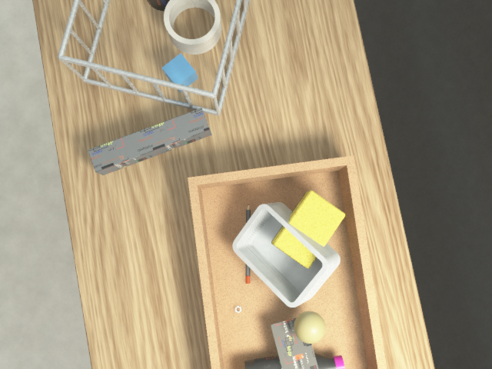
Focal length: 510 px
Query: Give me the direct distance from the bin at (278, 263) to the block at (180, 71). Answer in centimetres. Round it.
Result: 35
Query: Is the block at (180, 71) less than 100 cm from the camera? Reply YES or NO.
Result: YES
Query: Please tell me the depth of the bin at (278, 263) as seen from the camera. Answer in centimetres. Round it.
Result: 82
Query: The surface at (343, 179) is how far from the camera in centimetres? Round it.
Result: 83
